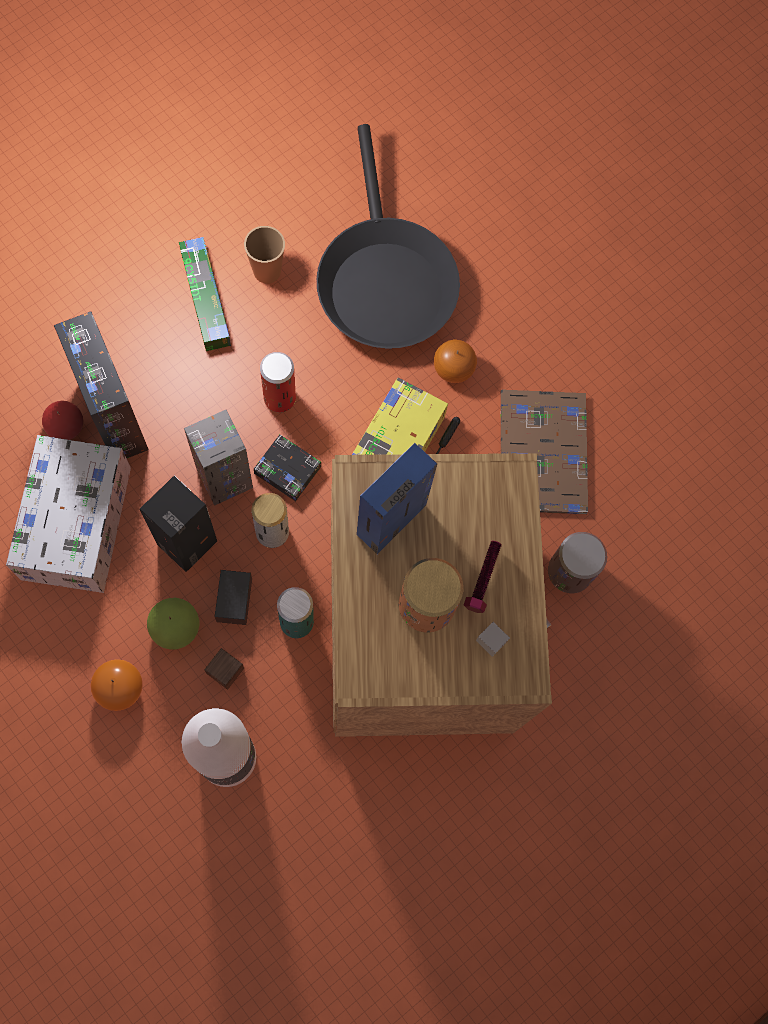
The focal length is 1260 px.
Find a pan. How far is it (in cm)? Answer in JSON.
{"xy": [386, 274], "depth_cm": 215.5}
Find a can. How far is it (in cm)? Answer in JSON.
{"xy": [295, 612], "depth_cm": 185.2}
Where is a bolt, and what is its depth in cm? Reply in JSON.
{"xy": [483, 580], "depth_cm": 164.4}
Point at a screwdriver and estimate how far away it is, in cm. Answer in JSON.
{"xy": [448, 433], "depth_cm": 207.0}
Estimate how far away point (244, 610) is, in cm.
194.2
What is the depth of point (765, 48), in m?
2.32
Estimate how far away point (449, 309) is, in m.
2.11
